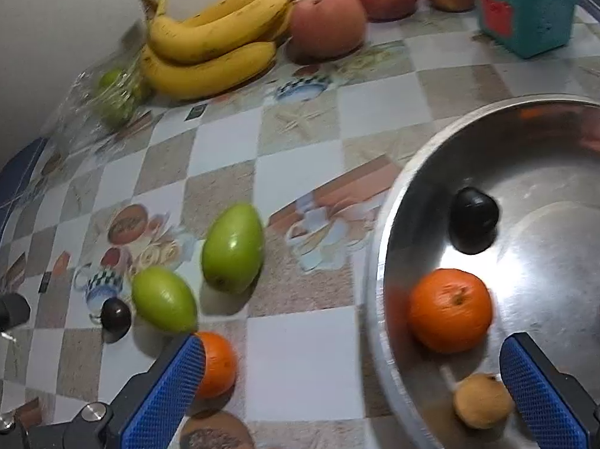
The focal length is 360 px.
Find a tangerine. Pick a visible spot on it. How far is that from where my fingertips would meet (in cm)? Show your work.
Where the fingertips would meet: pixel (353, 333), depth ≈ 12.9 cm
Tangerine: pixel (451, 305), depth ≈ 14.7 cm
Ahead = object depth - fingertip depth = 14.7 - 12.9 = 1.8 cm
Right of the fingertips ≈ 4.2 cm
Down from the fingertips ≈ -0.6 cm
Total distance = √(ahead² + right² + down²) = √(1.8² + 4.2² + (-0.6)²) = 4.6 cm
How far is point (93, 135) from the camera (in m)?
0.39
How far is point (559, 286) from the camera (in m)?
0.17
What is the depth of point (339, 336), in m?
0.19
